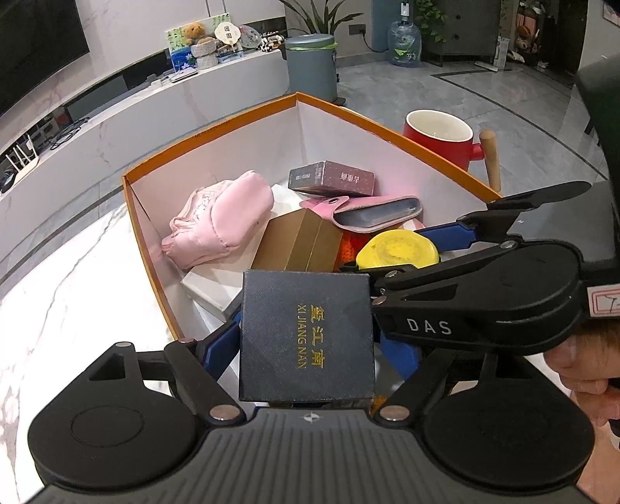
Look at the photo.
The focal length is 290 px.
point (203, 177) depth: 283 millimetres
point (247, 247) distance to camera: 252 millimetres
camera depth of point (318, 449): 49 millimetres
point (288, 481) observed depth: 41 millimetres
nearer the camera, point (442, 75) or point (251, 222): Point (251, 222)
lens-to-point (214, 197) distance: 212 millimetres
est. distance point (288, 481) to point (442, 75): 2466 millimetres
